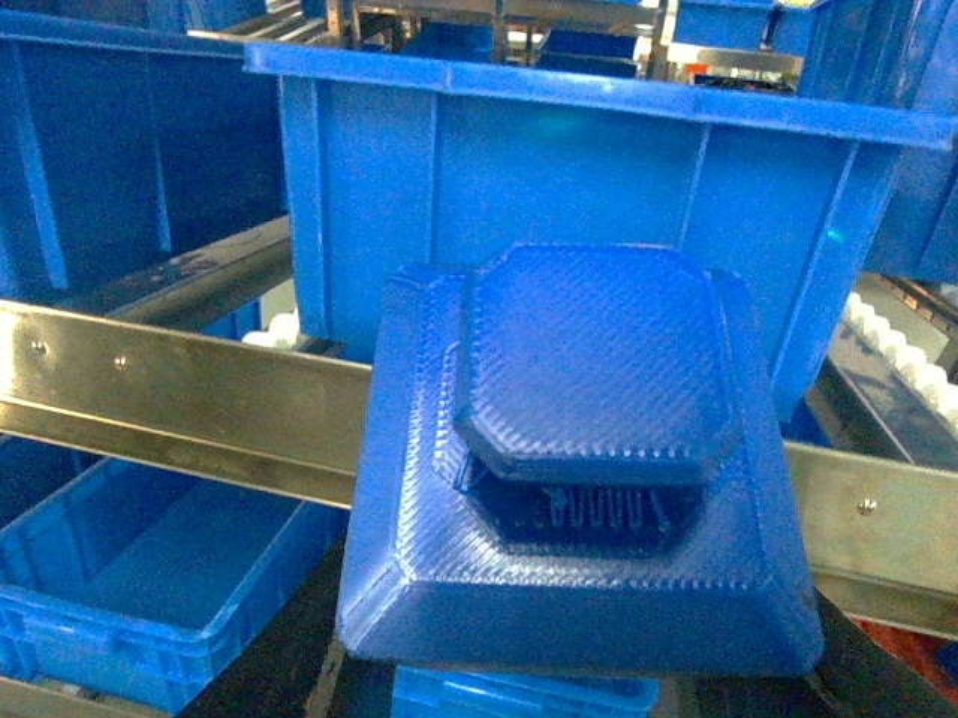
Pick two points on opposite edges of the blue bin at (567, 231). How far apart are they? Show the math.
Physical span ≈ 30.4 cm
Edge pixels: (289, 197), (860, 267)
Apparent span = √((860 - 289)² + (267 - 197)²) = 575 px
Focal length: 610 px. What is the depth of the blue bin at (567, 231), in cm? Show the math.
Depth = focal length · physical span / apparent span = 610 · 30.4 / 575 = 32.3 cm
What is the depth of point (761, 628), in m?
0.060
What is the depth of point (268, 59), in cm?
29.5
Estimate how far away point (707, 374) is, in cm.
6.3
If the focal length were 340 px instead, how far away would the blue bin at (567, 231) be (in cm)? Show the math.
Depth = focal length · physical span / apparent span = 340 · 30.4 / 575 = 18.0 cm
